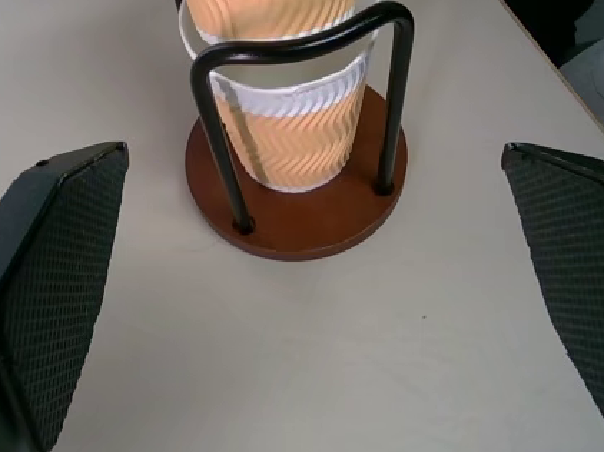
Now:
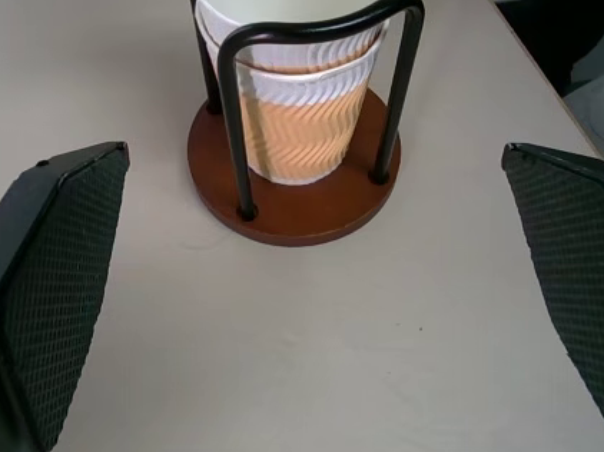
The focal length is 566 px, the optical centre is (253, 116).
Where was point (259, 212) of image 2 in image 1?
[257, 226]
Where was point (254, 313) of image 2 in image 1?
[265, 329]
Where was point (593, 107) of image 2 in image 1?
[598, 71]
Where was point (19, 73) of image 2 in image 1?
[5, 97]
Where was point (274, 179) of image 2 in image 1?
[273, 187]
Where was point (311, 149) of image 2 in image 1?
[309, 157]
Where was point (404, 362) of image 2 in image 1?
[422, 367]
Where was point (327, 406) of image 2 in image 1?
[347, 420]
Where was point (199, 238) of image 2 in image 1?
[203, 254]
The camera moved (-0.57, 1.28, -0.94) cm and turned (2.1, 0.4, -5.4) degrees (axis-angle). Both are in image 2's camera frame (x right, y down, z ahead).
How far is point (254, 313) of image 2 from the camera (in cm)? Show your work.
Same point in image 1: (265, 329)
Lens distortion: small
Without the rotation = (265, 329) rotated by (-2.1, -0.4, 5.4) degrees = (240, 353)
Shift in y = 353 - 313 = 40 px
Pixels from centre = 353 - 116 = 237 px
Depth = (focal length · move down - pixels from centre · move ahead) / shift = (566 · 1.28 - 237 · (-0.94)) / 40 = (724.48 - (-222.78)) / 40 = 947.26 / 40 = 23.7 cm
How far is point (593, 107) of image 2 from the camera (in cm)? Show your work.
Same point in image 1: (598, 71)
Lens distortion: small
Without the rotation = (598, 71) rotated by (-2.1, -0.4, 5.4) degrees = (594, 124)
Shift in y = 124 - 107 = 17 px
Pixels from centre = 124 - 116 = 8 px
Depth = (focal length · move down - pixels from centre · move ahead) / shift = (566 · 1.28 - 8 · (-0.94)) / 17 = (724.48 - (-7.52)) / 17 = 732 / 17 = 43.1 cm
